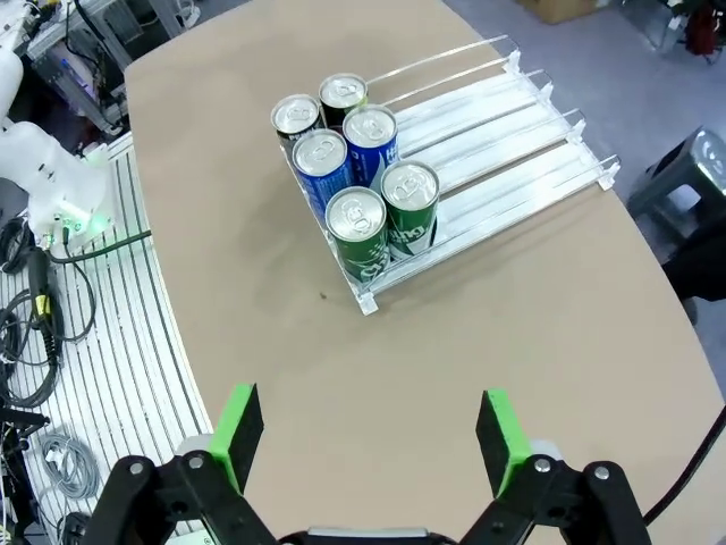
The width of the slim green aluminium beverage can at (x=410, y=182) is 4.4 cm.
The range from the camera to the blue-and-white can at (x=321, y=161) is 36.1 cm.
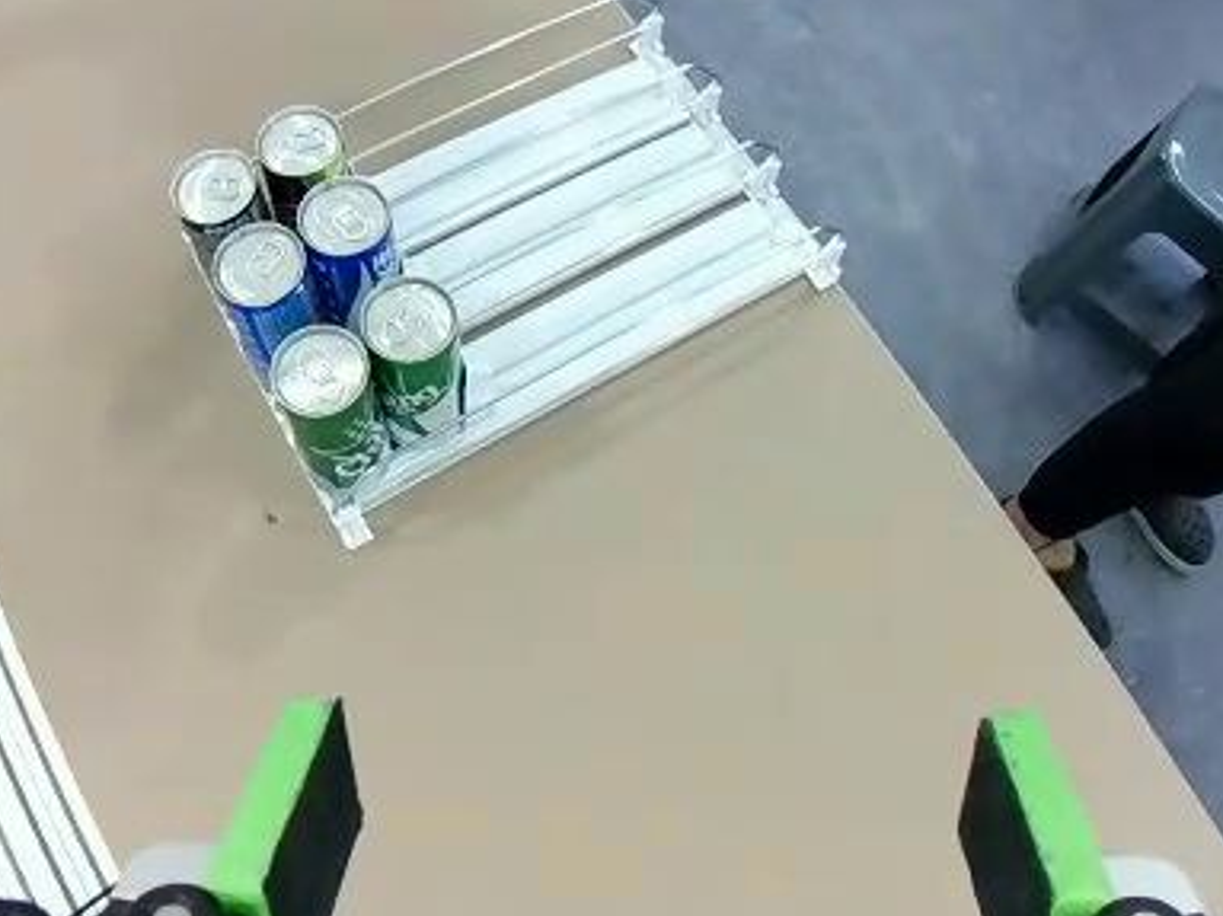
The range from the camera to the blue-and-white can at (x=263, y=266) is 59.3 cm.
